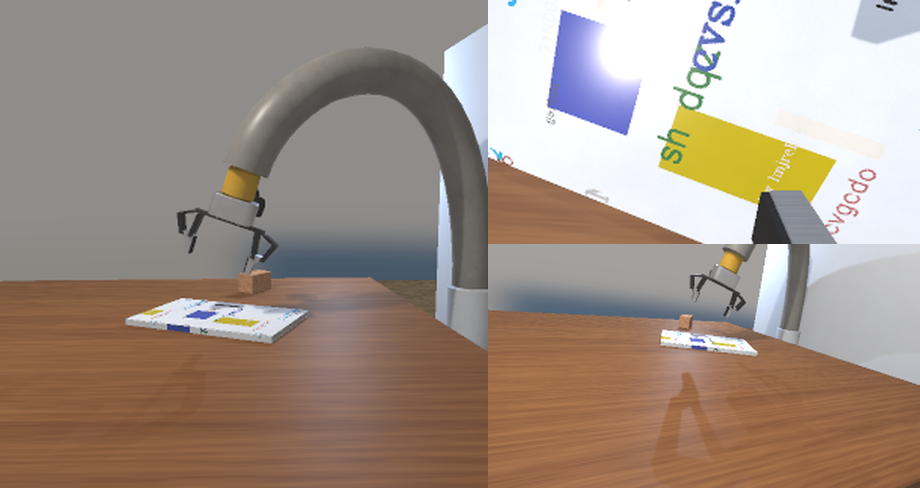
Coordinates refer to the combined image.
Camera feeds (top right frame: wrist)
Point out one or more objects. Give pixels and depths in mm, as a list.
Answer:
- book (727, 21): 166 mm

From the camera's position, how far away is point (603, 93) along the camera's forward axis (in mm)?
189

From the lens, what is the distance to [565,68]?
185 millimetres

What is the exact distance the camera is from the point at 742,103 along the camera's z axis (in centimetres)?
18.3

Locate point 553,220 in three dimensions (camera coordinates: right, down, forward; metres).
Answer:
(-0.087, 0.057, 0.250)

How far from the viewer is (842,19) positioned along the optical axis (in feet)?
0.53

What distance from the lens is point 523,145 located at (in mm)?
212

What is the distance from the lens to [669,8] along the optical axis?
166 mm

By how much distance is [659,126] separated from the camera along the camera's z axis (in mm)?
194

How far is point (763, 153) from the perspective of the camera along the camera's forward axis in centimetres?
19.4
